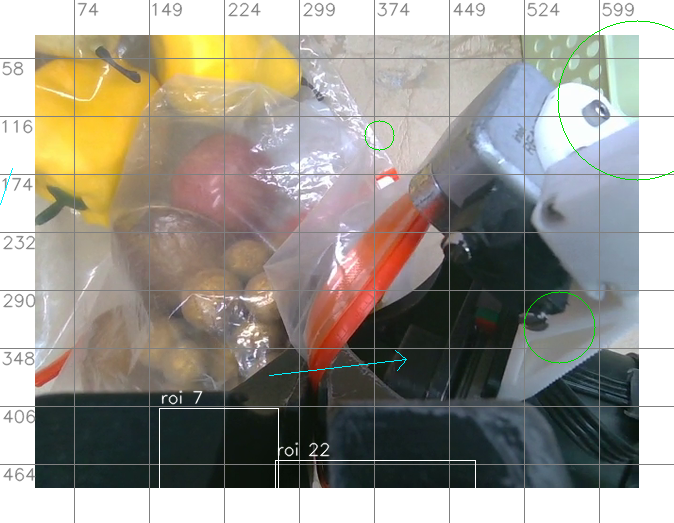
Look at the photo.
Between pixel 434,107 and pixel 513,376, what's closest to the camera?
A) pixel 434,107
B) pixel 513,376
B)
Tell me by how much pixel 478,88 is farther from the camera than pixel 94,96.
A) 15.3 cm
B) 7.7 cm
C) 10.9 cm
C)
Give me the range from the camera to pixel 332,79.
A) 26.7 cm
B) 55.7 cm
A)
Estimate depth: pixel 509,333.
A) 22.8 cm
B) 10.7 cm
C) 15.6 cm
B)
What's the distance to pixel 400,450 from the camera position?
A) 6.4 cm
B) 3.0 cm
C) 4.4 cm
B)
